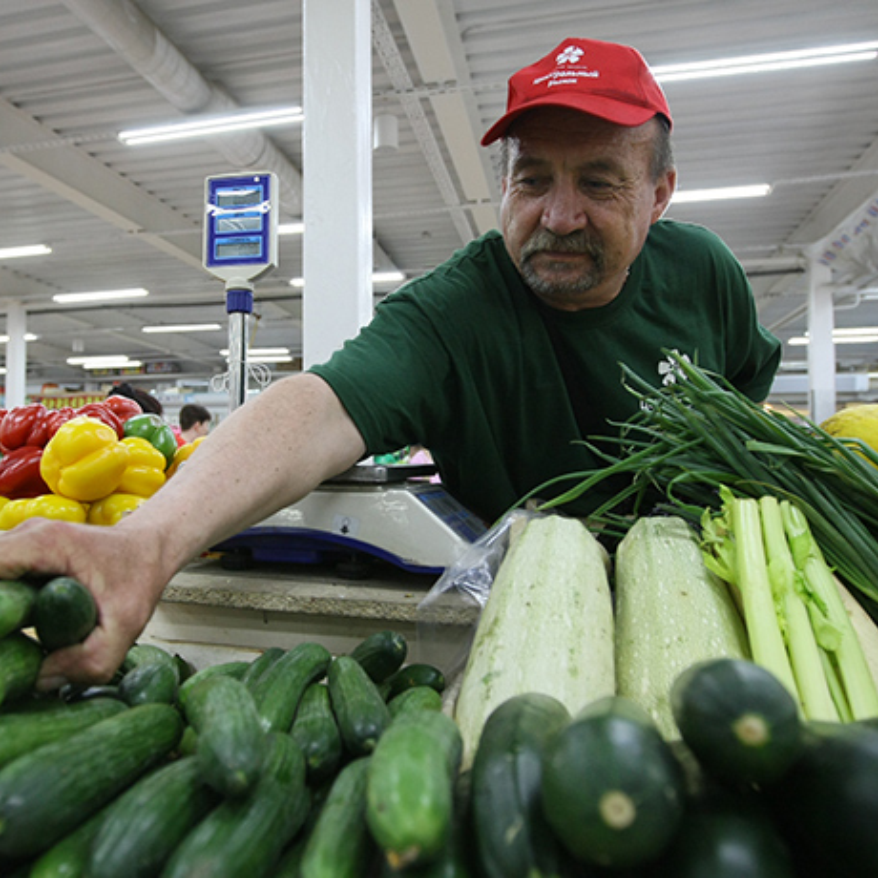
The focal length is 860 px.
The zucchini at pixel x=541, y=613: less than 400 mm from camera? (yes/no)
No.
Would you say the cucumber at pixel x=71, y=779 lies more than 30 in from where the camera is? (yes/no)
No.
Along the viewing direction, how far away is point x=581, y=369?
About 96.9 cm.
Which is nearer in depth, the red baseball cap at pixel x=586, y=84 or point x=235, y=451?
Point x=235, y=451.
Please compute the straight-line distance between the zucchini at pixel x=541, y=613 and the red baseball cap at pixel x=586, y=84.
About 53.9 cm.
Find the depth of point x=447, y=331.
About 92.5 cm.
